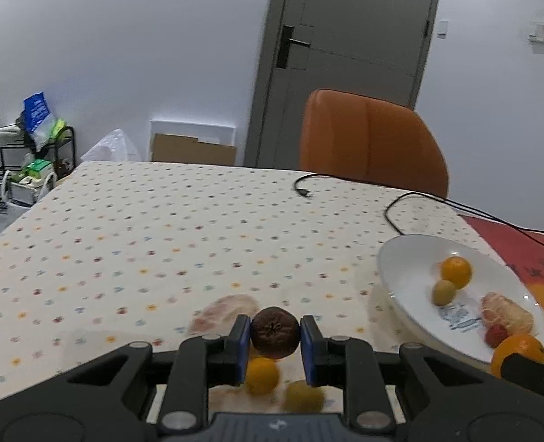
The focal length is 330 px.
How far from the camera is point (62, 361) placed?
186 mm

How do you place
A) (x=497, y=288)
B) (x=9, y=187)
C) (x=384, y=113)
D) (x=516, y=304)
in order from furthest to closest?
1. (x=9, y=187)
2. (x=384, y=113)
3. (x=497, y=288)
4. (x=516, y=304)

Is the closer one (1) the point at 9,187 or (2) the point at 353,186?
(2) the point at 353,186

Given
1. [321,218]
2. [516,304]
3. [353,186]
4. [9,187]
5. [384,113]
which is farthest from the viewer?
[9,187]

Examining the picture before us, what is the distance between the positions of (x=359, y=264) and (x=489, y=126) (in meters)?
1.13

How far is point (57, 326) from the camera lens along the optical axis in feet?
0.69

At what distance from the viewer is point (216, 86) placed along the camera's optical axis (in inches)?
62.11

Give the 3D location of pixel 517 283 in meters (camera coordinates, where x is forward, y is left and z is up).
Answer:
(0.307, -0.289, -0.068)

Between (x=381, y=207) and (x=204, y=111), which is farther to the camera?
(x=204, y=111)

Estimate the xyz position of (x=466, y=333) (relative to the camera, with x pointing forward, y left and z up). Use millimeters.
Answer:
(273, -192, -108)

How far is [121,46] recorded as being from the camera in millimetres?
1411

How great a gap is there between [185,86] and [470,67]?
1371mm

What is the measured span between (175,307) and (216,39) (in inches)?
61.43

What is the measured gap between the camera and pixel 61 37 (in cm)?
132.3

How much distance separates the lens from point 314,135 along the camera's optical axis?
63.5 centimetres

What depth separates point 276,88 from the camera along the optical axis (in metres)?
1.60

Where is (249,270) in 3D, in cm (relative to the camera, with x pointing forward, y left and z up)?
(32.3, 2.2, -4.8)

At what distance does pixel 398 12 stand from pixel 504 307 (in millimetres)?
1718

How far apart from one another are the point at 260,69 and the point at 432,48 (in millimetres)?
937

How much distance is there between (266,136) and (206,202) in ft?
4.42

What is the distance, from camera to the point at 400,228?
45.9cm

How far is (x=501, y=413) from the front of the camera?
0.05 metres

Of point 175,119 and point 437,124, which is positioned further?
point 175,119
